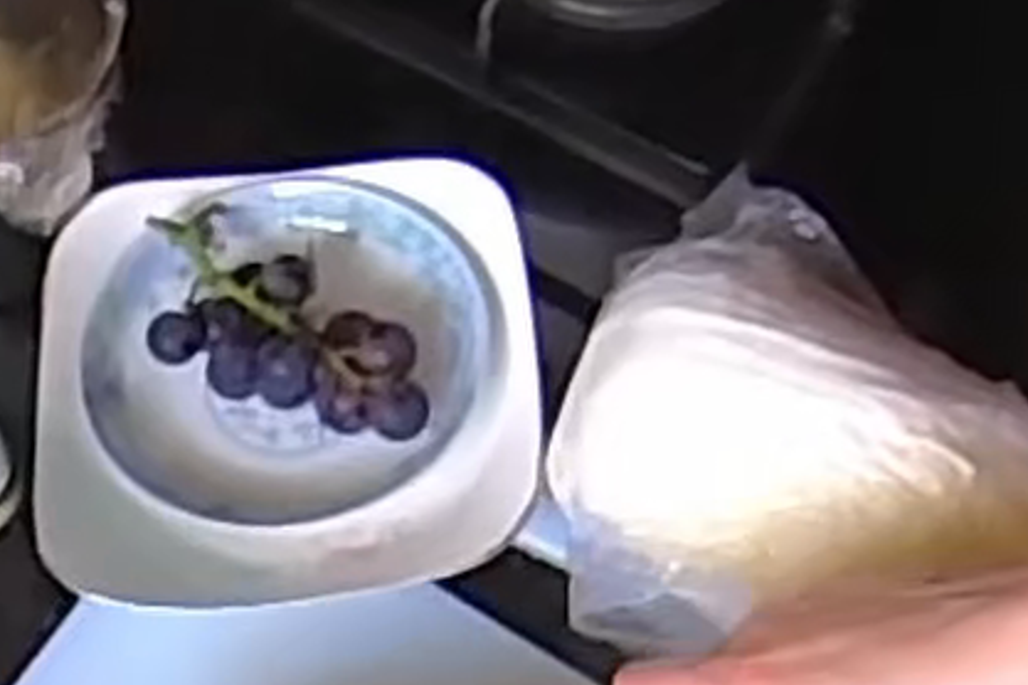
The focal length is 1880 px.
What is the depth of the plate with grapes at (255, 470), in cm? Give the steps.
Edge pixels: (33, 401), (544, 401)
True size ≈ 19.4 cm
Size in the image = 544 - 33 = 511 px
Distance = focal length * true size / size in the image = 1880 * 19.4 / 511 = 71.4 cm
